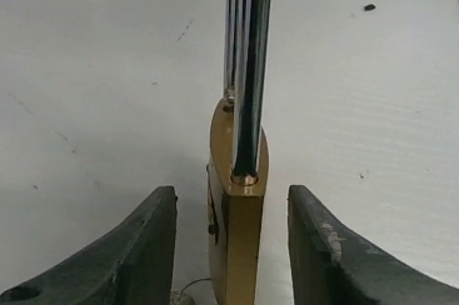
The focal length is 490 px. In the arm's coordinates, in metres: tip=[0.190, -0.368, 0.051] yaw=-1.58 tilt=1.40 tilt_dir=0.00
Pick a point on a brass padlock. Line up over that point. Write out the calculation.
Brass padlock: pixel (238, 145)
Spot straight below the gripper: (231, 195)
Error right in the picture ≈ 0.003 m
Error up in the picture ≈ -0.003 m
Picture right, in the arm's axes = (cos(yaw), sin(yaw)) = (cos(-1.58), sin(-1.58)) = (-0.009, -1.000)
Picture up, in the arm's axes = (-sin(yaw), cos(yaw)) = (1.000, -0.009)
Move = error right × picture right + error up × picture up = 0.003 × (-0.009, -1.000) + (-0.003) × (1.000, -0.009) = (-0.003, -0.003) m
Target = tip + move = (0.190, -0.368) + (-0.003, -0.003) = (0.187, -0.371) m
Length of the move = √((-0.003)² + (-0.003)²) = 0.004 m
Lined up before the move (within 0.02 m)? 0.004 < 0.02, so yes
